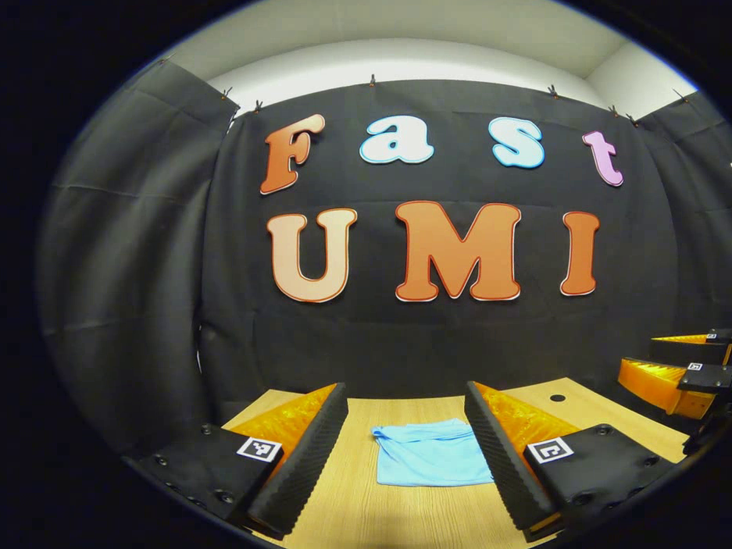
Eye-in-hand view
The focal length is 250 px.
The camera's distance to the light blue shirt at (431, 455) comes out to 41.1 cm.
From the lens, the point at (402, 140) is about 74.2 cm away.
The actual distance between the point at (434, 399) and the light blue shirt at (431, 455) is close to 32.8 cm.
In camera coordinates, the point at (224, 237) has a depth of 83.8 cm.
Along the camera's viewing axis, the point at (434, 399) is 72.5 cm out.
